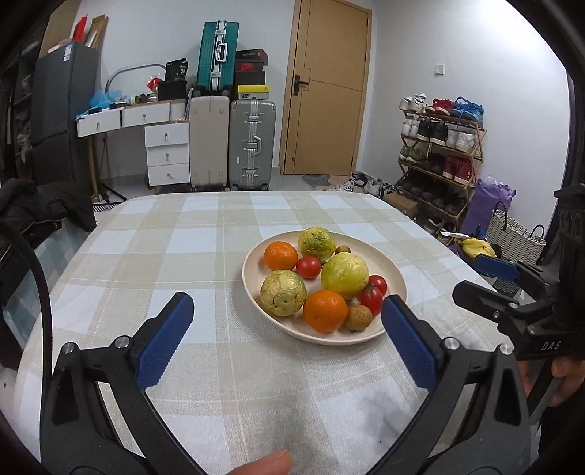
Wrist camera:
less depth (the surface at (246, 94) vs the surface at (141, 316)):
the surface at (141, 316)
the surface at (241, 213) depth (from camera):
1.7ft
the surface at (121, 160) z distance from camera:
6.2ft
